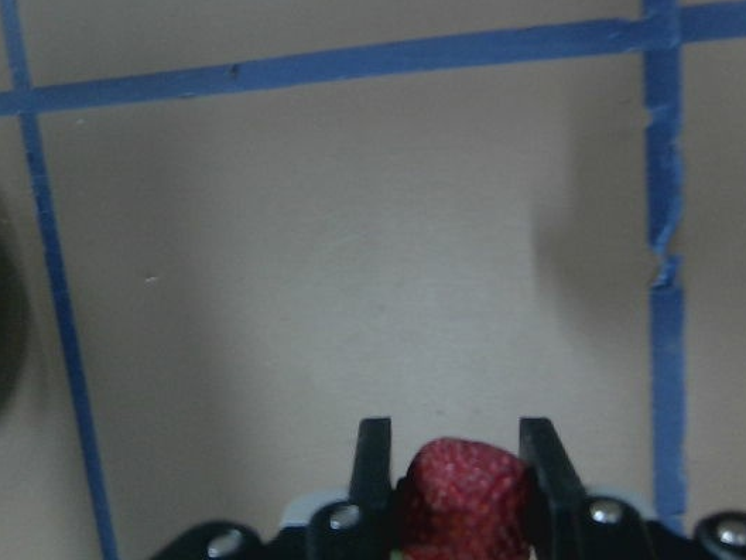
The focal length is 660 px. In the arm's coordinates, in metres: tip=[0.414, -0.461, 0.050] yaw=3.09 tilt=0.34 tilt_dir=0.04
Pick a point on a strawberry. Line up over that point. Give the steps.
Strawberry: at (462, 497)
Going straight down, the gripper lands at: (456, 458)
Error right in the image ≈ 0.009 m
Error up in the image ≈ 0.005 m, ignoring height (the point only appears below the landing spot because of the viewpoint)
Image right, in the arm's axes = (cos(yaw), sin(yaw)) = (cos(3.09), sin(3.09)) = (-0.999, 0.052)
Image up, in the arm's axes = (-sin(yaw), cos(yaw)) = (-0.052, -0.999)
Move = error right · image right + error up · image up = 0.009 · (-0.999, 0.052) + 0.005 · (-0.052, -0.999) = (-0.009, -0.005) m
Target = tip + move = (0.414, -0.461) + (-0.009, -0.005) = (0.405, -0.466) m
Length of the move = √((-0.009)² + (-0.005)²) = 0.010 m
Lined up before moving (within 0.02 m)? 0.010 < 0.02, so yes
